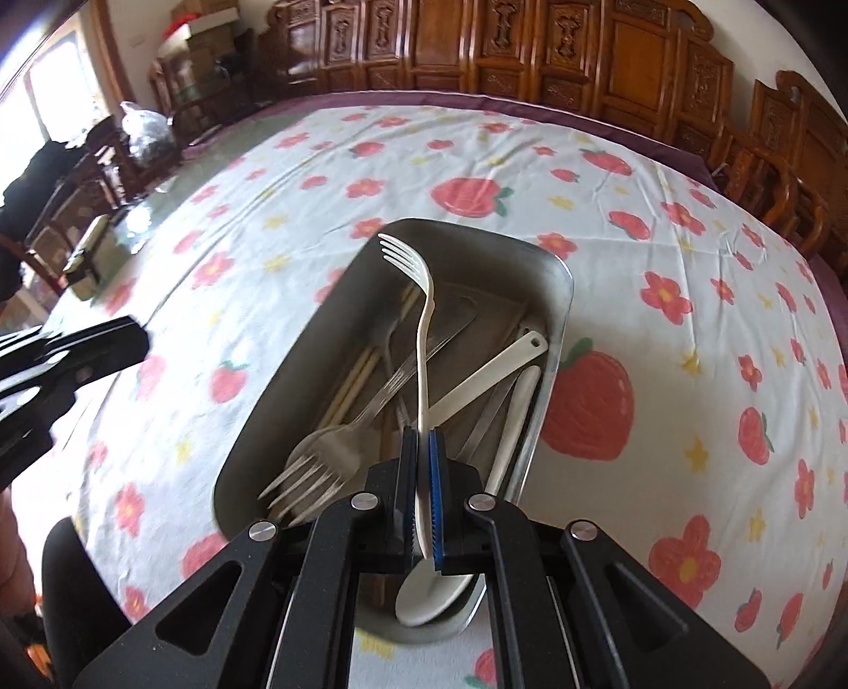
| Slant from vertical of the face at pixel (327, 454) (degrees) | 73 |
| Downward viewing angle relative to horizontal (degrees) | 57 |
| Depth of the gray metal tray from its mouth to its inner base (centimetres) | 5 |
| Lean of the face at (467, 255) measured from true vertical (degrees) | 1 |
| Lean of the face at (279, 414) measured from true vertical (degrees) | 5 |
